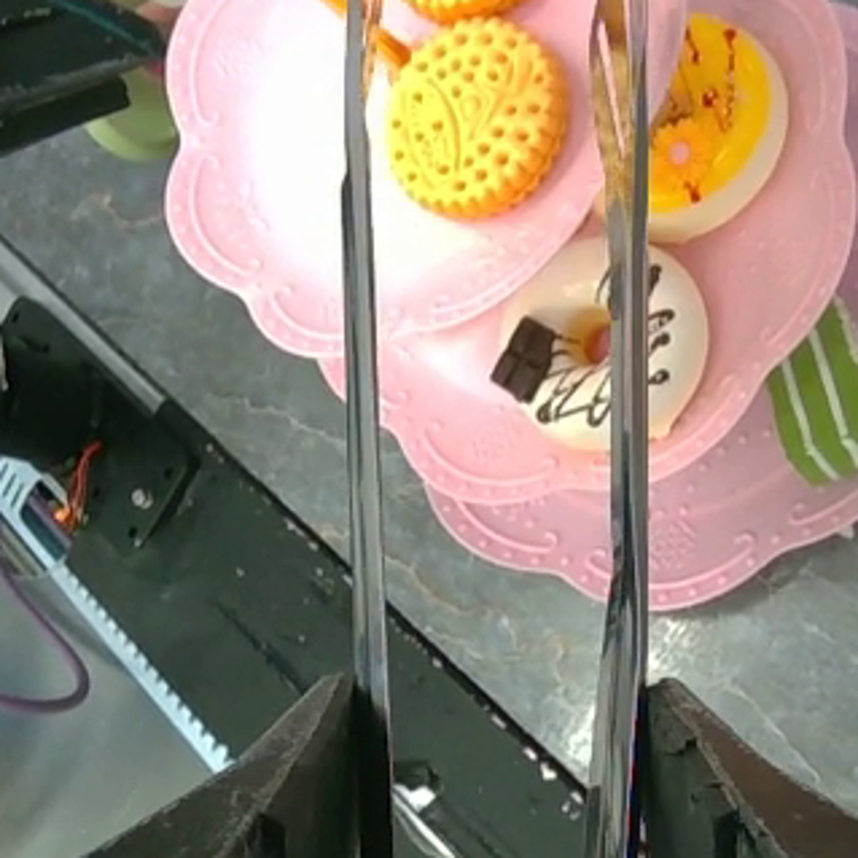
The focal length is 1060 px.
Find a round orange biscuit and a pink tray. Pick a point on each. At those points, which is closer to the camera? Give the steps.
Round orange biscuit: pixel (480, 95), depth ≈ 25.0 cm
Pink tray: pixel (743, 507), depth ≈ 42.3 cm
Depths: 25.0 < 42.3
Closer to the camera: round orange biscuit
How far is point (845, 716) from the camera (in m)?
0.403
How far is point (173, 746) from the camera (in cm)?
56.0
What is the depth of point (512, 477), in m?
0.359
